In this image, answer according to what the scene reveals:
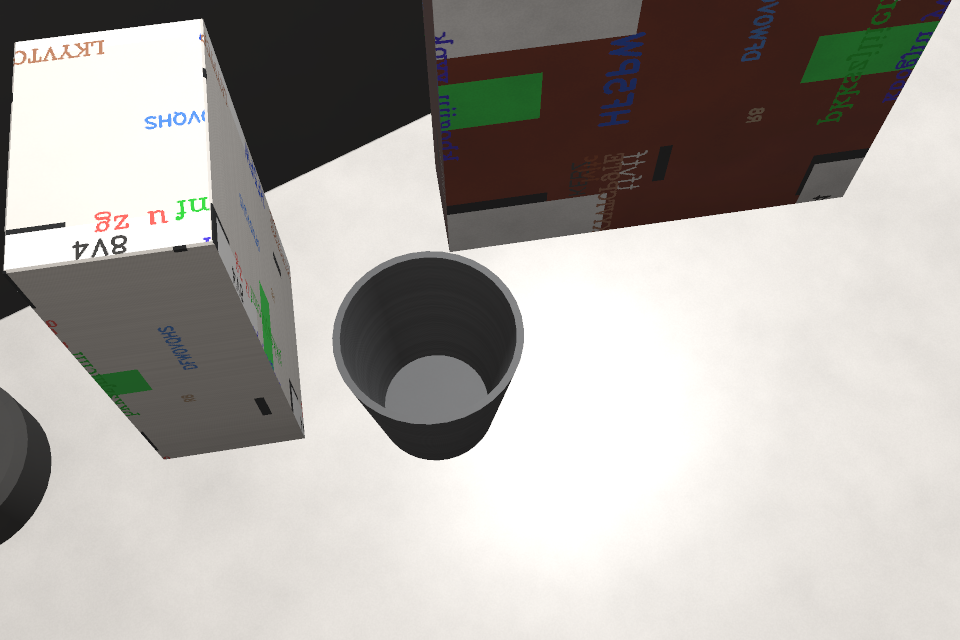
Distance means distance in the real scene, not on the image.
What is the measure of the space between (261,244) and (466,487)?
14.1cm

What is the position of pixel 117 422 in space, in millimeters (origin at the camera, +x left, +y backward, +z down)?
(168, -481, 48)

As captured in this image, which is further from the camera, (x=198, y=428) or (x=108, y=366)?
(x=198, y=428)

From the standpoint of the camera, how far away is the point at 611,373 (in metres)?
0.490

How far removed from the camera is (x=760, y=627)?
437mm

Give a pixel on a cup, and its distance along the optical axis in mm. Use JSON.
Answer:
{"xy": [429, 350], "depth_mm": 487}

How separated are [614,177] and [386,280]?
0.123m

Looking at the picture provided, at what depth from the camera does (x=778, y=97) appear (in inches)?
17.55

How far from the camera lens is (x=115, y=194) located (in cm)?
32.7

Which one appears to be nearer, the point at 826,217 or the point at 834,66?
the point at 834,66

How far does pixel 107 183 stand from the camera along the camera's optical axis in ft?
1.079

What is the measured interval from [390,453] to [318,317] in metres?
0.079

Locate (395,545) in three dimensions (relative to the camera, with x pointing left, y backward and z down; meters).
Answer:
(0.037, -0.454, 0.099)

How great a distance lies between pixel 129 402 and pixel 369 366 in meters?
0.101

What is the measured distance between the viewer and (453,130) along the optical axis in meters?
0.431

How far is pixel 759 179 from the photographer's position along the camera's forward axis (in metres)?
0.504

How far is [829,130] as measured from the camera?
0.475 meters

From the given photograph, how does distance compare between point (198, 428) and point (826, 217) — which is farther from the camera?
point (826, 217)
